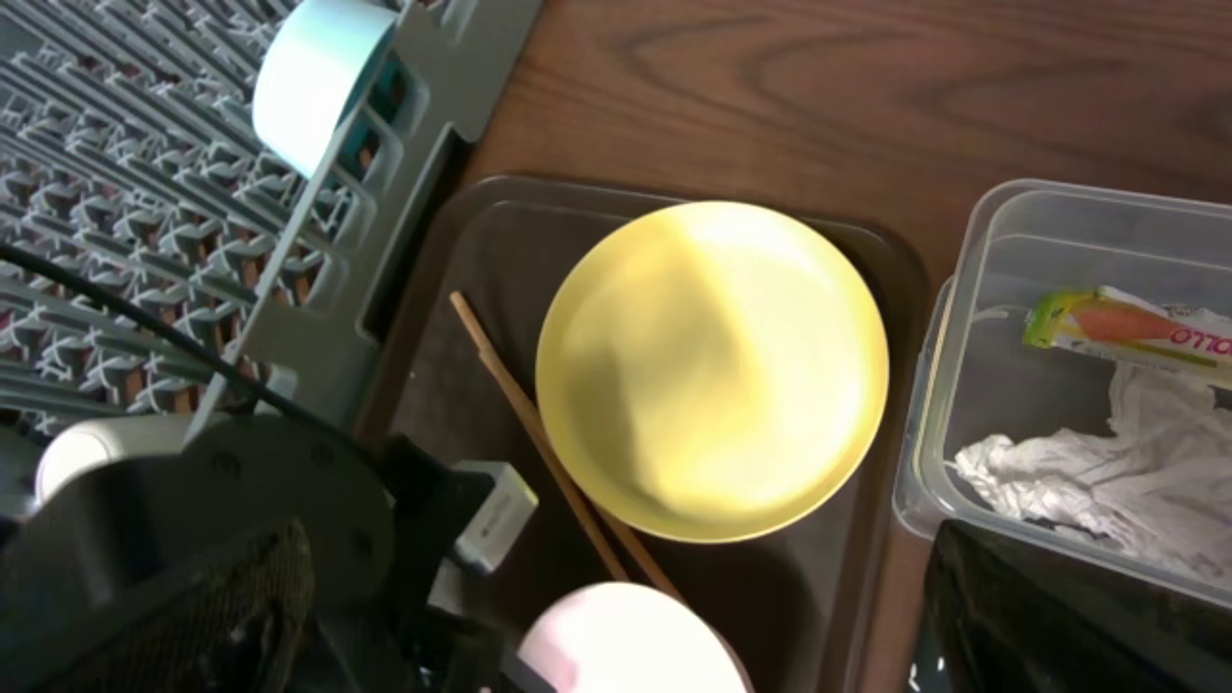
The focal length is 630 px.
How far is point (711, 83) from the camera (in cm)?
40.4
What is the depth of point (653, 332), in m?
0.363
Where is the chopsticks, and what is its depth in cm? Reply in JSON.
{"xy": [549, 462], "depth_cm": 35.5}
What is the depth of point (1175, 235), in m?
0.237
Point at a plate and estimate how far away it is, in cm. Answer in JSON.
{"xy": [713, 366], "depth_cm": 34.9}
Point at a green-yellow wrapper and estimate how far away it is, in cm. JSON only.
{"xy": [1136, 333], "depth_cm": 27.5}
